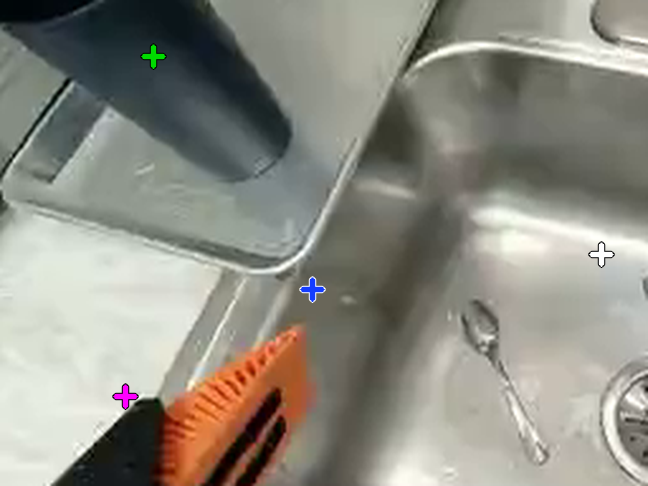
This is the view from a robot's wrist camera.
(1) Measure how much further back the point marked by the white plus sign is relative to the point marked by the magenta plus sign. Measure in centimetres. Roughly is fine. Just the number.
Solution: 11
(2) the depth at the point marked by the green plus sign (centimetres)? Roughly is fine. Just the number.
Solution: 35
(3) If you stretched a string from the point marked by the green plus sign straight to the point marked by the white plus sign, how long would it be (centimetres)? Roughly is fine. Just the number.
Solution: 41
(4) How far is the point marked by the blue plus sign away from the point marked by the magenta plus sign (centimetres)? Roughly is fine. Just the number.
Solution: 12
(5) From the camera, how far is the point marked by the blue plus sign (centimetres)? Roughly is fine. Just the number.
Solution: 44
